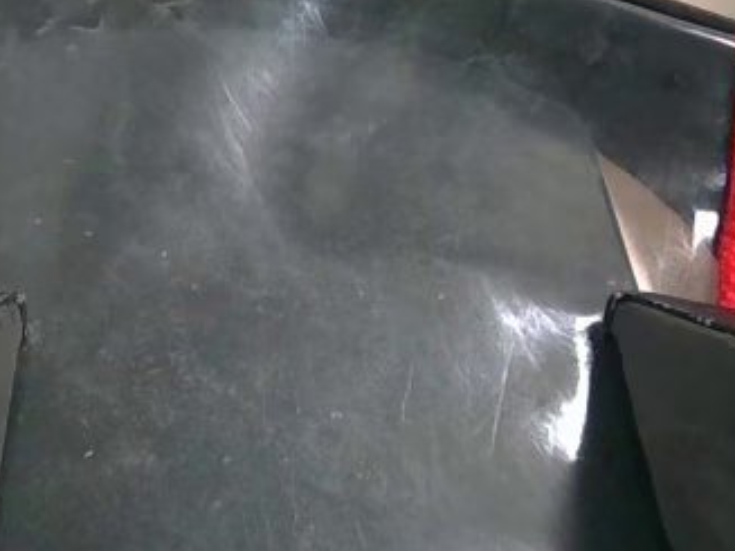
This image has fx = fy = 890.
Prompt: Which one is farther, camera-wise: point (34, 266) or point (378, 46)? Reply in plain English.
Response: That's point (378, 46).

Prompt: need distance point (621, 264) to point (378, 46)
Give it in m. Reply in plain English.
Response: Around 0.046 m.

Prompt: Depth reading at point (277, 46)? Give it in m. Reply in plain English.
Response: 0.129 m from the camera.

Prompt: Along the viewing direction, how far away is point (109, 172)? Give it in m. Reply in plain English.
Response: Point (109, 172) sits about 0.116 m away.

